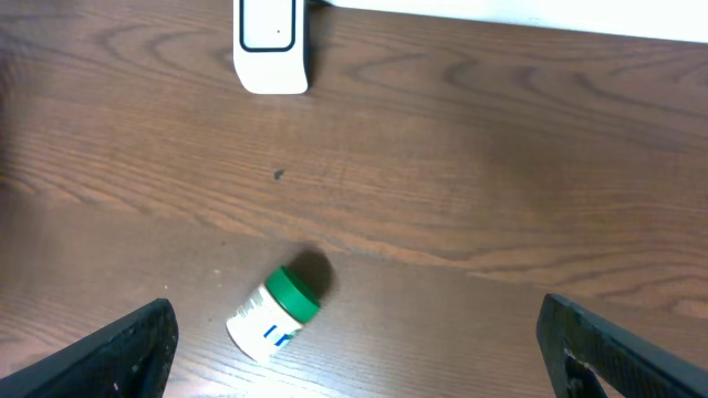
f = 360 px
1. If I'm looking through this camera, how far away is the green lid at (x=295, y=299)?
37.5 cm.
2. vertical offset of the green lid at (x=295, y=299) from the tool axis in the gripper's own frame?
Down: 18.1 cm.
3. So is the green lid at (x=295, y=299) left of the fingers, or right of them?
Left.
